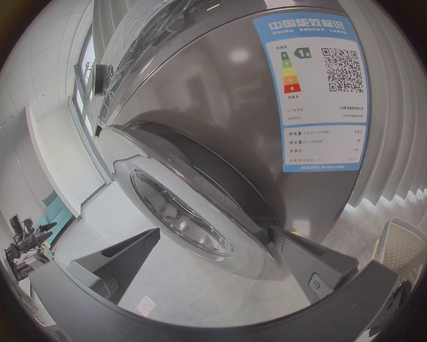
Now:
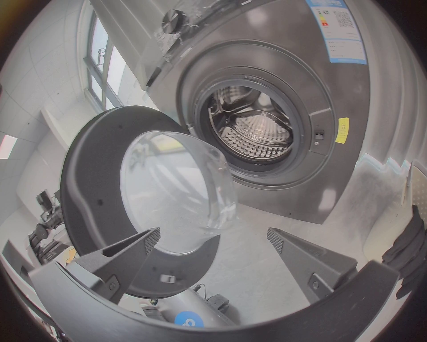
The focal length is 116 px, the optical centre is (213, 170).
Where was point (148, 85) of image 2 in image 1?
[97, 135]
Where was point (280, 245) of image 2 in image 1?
on the gripper
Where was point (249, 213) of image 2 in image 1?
[208, 266]
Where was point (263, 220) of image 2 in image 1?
[222, 275]
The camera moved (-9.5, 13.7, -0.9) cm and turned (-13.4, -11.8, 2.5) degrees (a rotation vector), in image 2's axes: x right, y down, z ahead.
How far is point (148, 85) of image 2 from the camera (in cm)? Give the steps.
Same point in image 1: (97, 135)
Lens distortion: too large to triangulate
Depth ≈ 31.5 cm
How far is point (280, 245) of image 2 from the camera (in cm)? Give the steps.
Same point in image 1: it moves with the camera, so can't triangulate
Depth ≈ 7.4 cm
